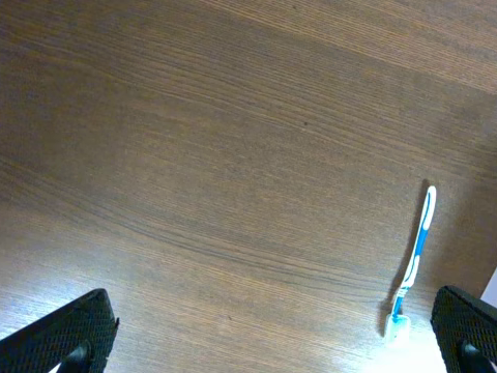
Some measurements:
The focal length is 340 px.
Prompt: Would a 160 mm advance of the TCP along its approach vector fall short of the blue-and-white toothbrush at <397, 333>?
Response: yes

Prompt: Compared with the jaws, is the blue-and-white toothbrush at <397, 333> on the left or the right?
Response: right

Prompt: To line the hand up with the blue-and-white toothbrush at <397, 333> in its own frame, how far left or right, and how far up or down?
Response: 140 mm right, 253 mm down

